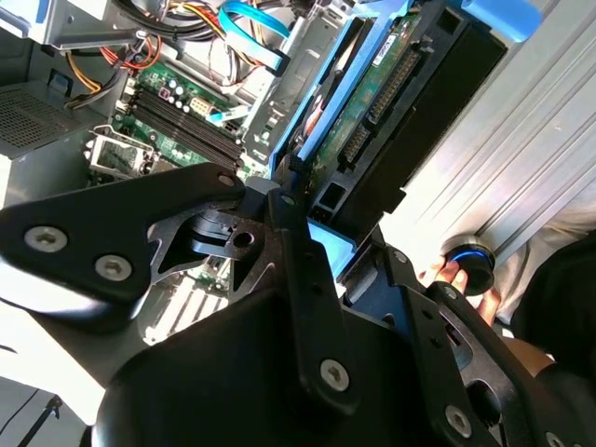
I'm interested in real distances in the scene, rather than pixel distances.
* **direct distance the spot at pixel <365, 105>–the spot at pixel <16, 418>:** 1570 mm
* **direct distance the spot at pixel <556, 115>–the spot at pixel <85, 288>:** 476 mm
* **direct distance the spot at pixel <473, 269>–the spot at pixel <364, 431>:** 429 mm
* **estimated depth of the spot at pixel <85, 288>:** 63 mm
* **distance camera to the spot at pixel <364, 431>:** 65 mm
* **depth at the spot at pixel <32, 100>:** 386 mm
* **the spot at pixel <365, 105> distance from lens:** 116 mm
